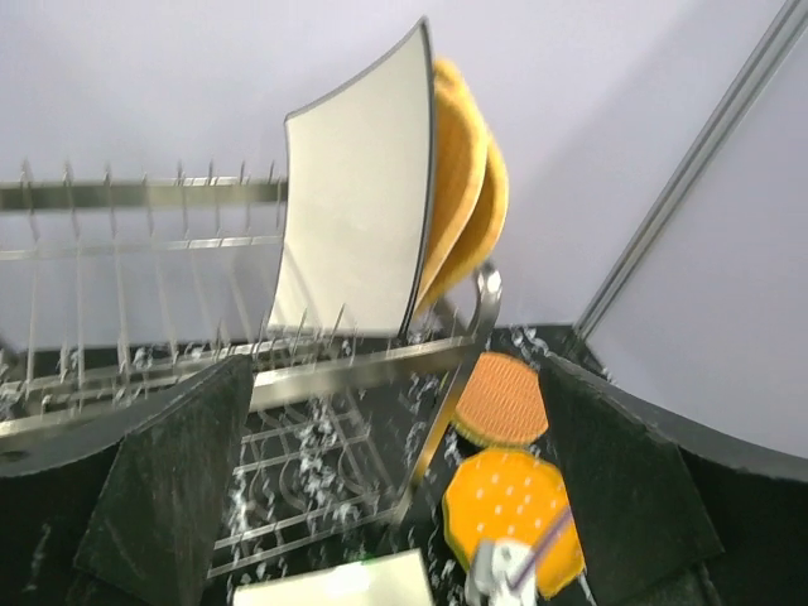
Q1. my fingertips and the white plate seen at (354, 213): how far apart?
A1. 26.4 cm

